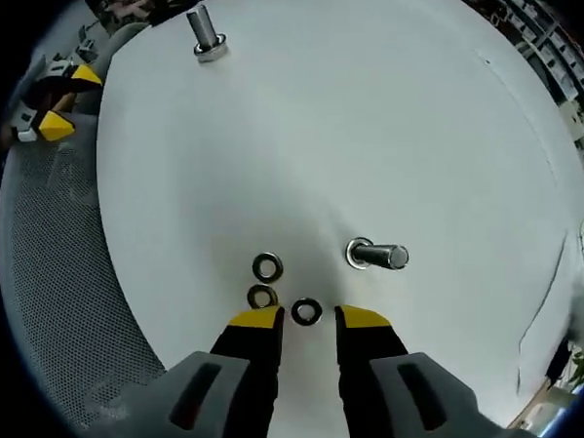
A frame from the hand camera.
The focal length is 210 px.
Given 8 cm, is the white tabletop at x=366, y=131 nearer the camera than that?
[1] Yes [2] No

2

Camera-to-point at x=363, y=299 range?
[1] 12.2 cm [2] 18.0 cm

1

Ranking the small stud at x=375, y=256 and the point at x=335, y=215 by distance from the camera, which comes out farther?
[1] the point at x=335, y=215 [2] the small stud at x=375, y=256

1

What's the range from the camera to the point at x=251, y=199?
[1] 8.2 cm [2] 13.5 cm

2

